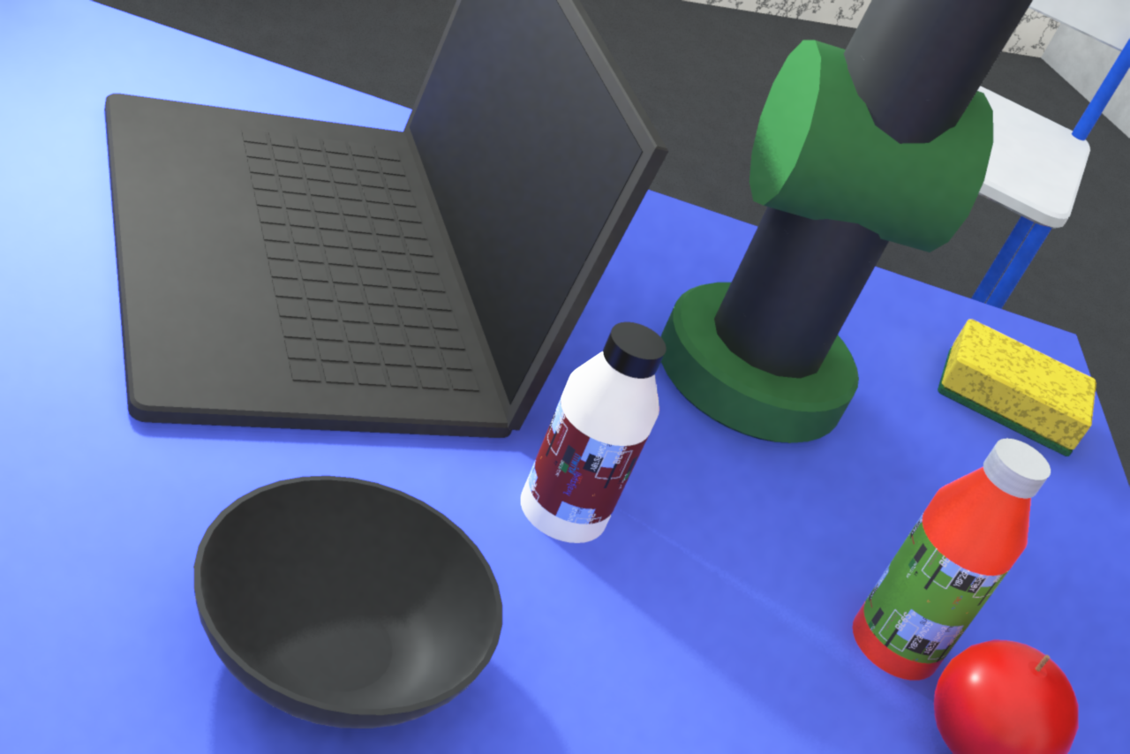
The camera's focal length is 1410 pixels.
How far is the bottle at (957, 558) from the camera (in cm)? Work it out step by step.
True size ≈ 5.1 cm
Endpoints: (912, 528), (997, 585)
Apparent size = √((997 - 912)² + (585 - 528)²) = 102 px
Distance from the camera = focal length × true size / apparent size = 1410 × 5.1 / 102 = 70.5 cm
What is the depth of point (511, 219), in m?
0.852
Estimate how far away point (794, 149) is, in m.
0.803
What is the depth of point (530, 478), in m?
0.778
